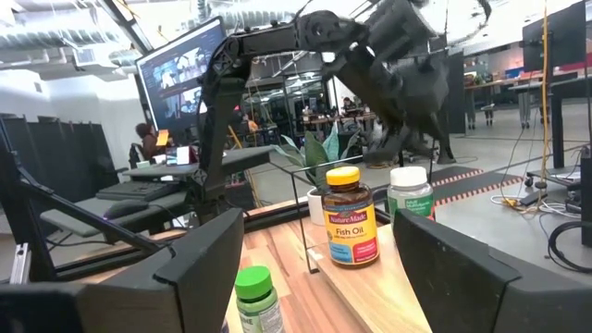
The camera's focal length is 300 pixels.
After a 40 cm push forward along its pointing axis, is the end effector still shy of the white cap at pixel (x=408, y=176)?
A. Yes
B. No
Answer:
B
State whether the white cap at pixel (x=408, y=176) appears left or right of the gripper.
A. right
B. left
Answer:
A
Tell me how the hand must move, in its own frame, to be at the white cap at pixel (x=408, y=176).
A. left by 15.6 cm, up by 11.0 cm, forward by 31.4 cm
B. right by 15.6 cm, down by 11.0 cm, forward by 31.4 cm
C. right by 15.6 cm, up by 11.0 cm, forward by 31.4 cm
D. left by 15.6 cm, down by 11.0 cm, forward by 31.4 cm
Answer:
B
